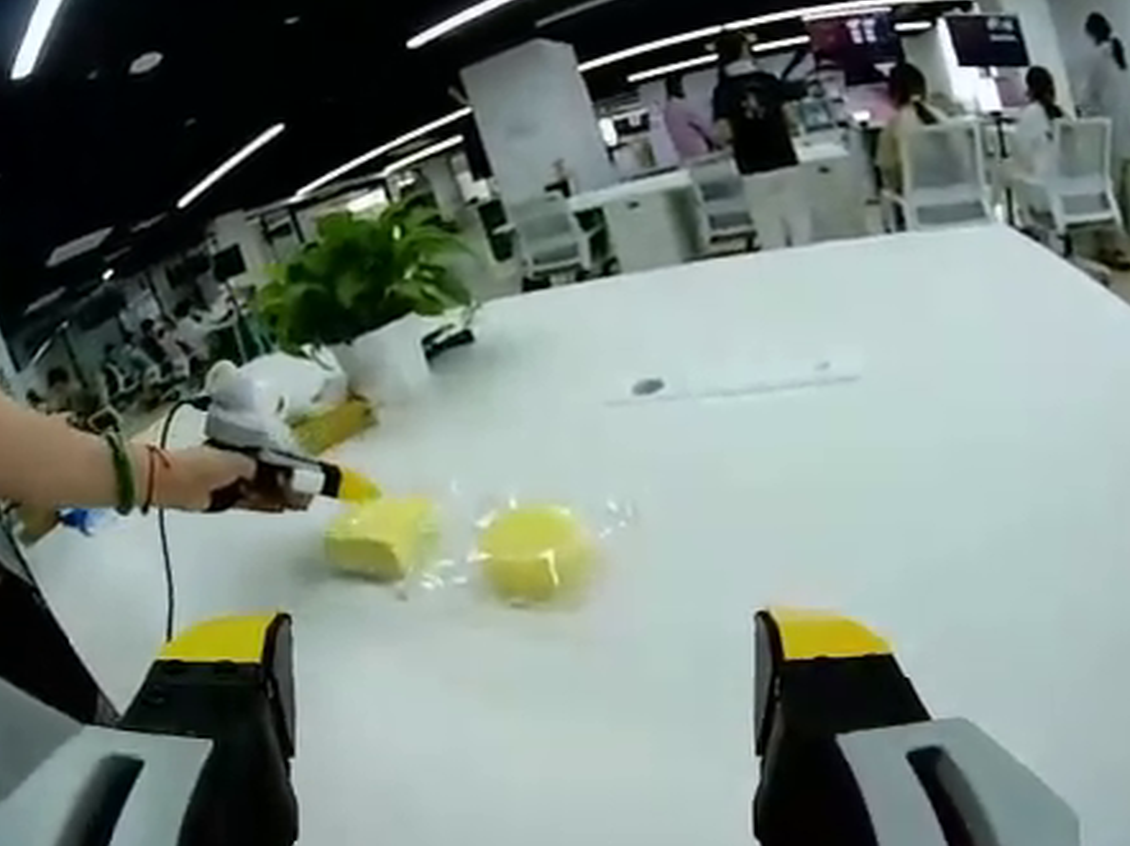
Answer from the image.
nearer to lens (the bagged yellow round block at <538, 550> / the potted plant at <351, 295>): bagged yellow round block
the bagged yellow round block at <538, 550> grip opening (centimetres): 8.2
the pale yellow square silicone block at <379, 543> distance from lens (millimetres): 434
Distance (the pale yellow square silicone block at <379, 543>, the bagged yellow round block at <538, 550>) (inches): 5.9
